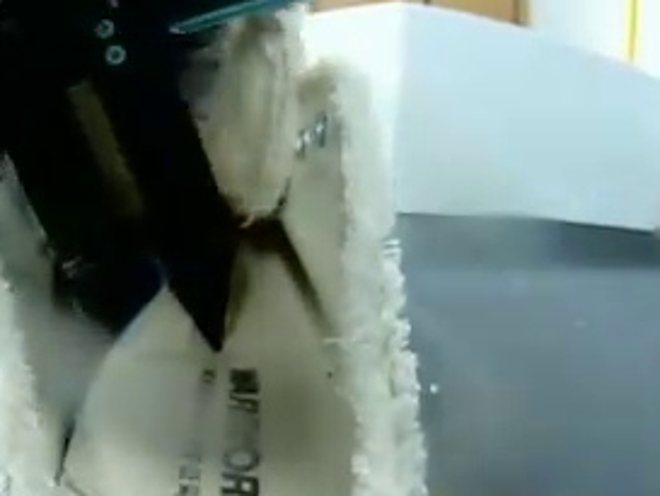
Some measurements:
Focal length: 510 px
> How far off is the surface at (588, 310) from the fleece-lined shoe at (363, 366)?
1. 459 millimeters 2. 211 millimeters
2.
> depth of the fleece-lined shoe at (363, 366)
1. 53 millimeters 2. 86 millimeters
2.
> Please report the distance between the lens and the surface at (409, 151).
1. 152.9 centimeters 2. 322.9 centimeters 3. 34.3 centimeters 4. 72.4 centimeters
3.
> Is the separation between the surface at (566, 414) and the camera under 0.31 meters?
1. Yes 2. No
1.
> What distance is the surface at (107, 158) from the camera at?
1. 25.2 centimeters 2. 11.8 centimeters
2.
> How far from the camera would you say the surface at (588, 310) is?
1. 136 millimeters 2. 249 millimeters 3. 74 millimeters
2.
